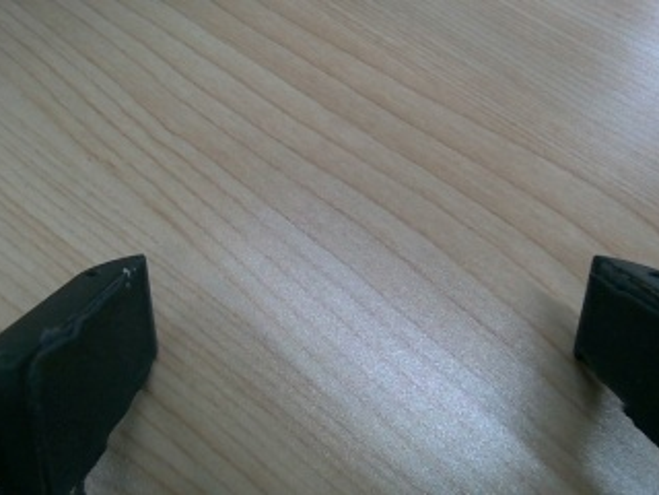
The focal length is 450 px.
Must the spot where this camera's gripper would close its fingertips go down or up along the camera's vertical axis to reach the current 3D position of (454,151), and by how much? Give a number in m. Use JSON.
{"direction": "up", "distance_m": 0.033}

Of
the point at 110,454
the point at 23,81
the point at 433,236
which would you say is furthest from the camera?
the point at 23,81

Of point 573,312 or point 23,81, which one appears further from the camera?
point 23,81

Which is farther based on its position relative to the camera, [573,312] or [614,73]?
[614,73]

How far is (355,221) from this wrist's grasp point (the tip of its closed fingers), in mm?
13

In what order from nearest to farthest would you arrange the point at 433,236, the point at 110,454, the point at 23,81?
1. the point at 110,454
2. the point at 433,236
3. the point at 23,81

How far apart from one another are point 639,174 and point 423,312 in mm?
73

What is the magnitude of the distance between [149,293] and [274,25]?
10.4 cm

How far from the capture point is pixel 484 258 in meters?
0.109

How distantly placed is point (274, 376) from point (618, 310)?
65 mm

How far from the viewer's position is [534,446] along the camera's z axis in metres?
0.090

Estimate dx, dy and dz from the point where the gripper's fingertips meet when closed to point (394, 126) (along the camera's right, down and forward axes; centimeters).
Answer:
(1.1, -4.0, 1.4)

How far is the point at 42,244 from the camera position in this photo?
109mm

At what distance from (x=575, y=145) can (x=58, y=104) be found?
0.149m

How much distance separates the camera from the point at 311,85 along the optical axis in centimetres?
13.4

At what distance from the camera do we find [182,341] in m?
0.099

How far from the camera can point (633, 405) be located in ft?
0.231

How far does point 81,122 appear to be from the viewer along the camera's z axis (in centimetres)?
12.7

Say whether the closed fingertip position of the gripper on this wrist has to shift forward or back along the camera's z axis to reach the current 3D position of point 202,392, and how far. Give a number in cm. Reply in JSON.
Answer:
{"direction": "back", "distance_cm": 1.8}

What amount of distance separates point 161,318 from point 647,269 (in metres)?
0.096

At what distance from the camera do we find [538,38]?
0.144 m

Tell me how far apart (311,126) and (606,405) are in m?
0.098

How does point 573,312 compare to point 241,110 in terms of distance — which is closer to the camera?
point 573,312

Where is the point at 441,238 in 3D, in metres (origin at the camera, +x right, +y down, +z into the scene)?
(0.028, -0.002, 0.111)

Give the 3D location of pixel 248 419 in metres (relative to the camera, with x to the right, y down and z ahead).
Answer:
(-0.017, 0.035, 0.092)

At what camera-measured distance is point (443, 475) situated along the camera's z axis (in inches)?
3.45

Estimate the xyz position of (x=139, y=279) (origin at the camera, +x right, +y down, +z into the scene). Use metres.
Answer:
(-0.034, 0.006, 0.078)
